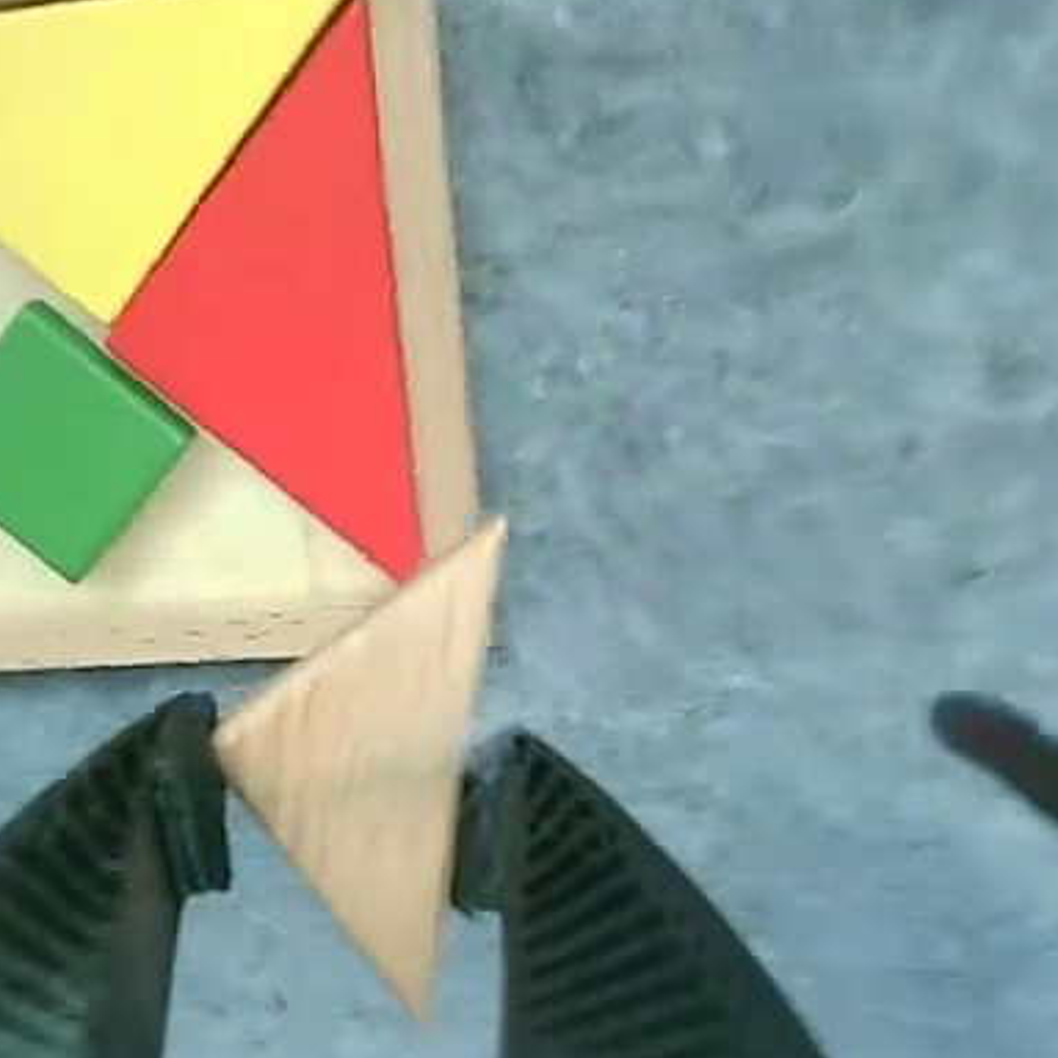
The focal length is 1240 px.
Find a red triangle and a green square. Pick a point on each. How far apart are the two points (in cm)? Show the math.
Red triangle: at (291, 308), depth ≈ 20.1 cm
Green square: at (59, 437), depth ≈ 21.1 cm
Offset across the image ≈ 4.5 cm
Depth offset = 21.1 - 20.1 = 1.0 cm
Straight-line distance = sqrt(offset across the image^2 + depth offset^2) = sqrt(4.5^2 + 1.0^2) = 4.6 cm
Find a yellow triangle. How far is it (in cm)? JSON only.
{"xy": [70, 114], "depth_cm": 19.7}
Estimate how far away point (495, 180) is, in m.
0.200
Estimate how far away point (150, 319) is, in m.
0.204
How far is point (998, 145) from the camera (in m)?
0.188
